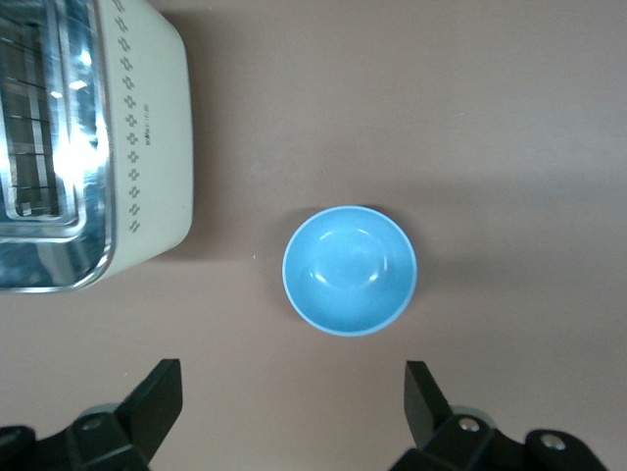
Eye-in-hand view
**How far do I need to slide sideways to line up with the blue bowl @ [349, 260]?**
The off-center distance of the blue bowl @ [349, 260] from the gripper centerline is 4.6 cm right.

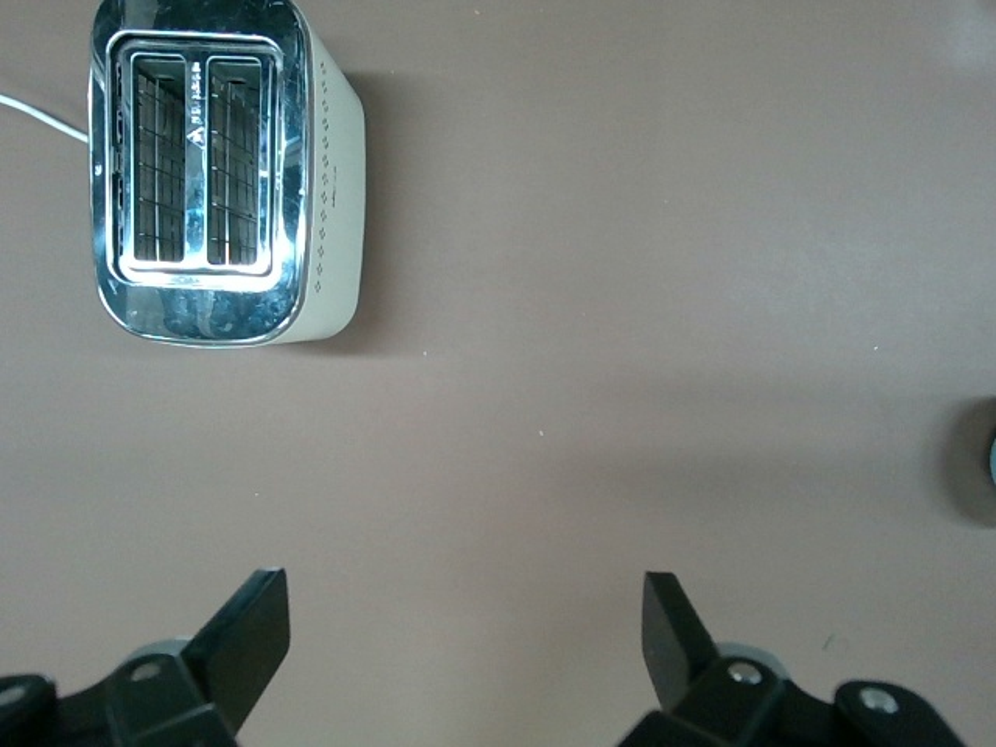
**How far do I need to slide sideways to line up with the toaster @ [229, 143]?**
The off-center distance of the toaster @ [229, 143] from the gripper centerline is 19.3 cm left.

